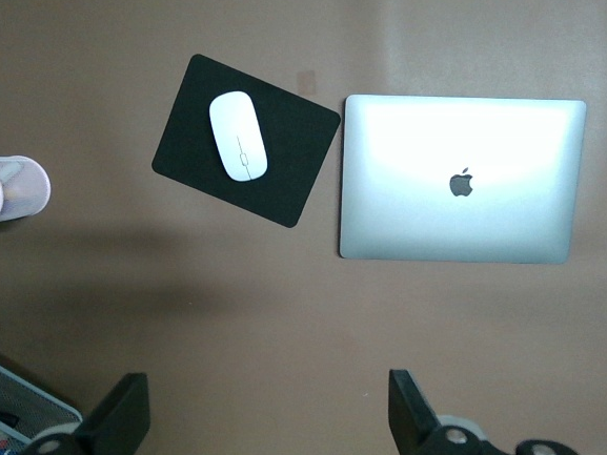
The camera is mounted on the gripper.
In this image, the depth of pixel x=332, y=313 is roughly 0.563 metres.
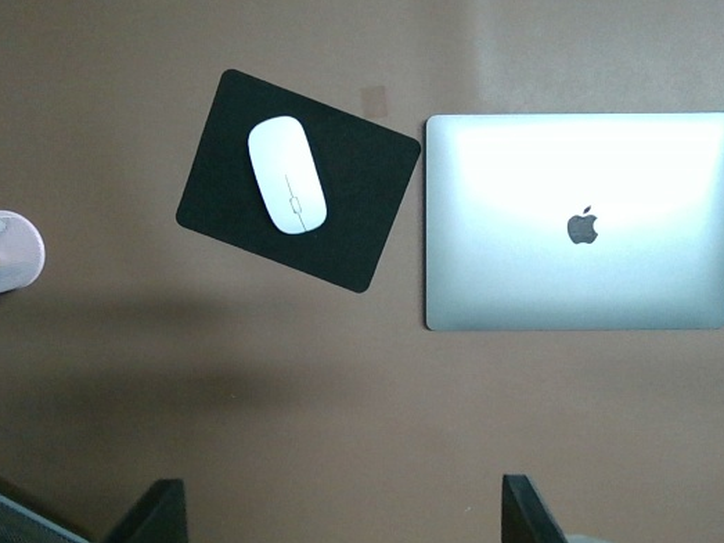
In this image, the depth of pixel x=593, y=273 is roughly 0.522 metres.
